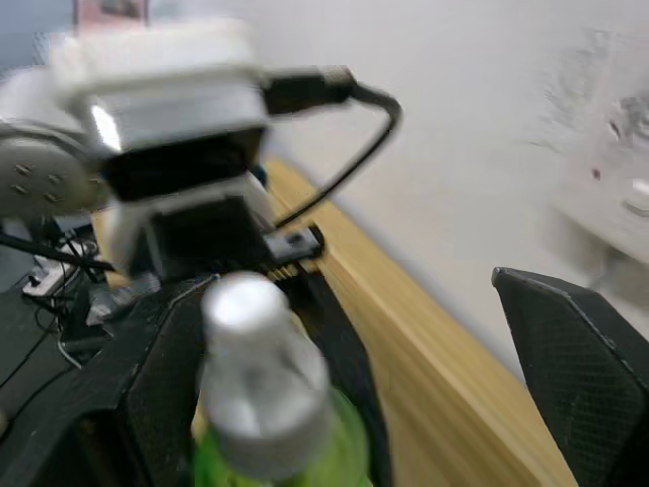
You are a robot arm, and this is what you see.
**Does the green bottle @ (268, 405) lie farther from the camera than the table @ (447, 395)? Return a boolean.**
False

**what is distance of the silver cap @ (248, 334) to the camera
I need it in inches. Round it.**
3 in.

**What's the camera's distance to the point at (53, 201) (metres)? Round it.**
0.18 m.

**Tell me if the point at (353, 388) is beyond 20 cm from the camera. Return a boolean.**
False

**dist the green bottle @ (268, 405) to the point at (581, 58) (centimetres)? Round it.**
26 cm.

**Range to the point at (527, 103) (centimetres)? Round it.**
26 cm.

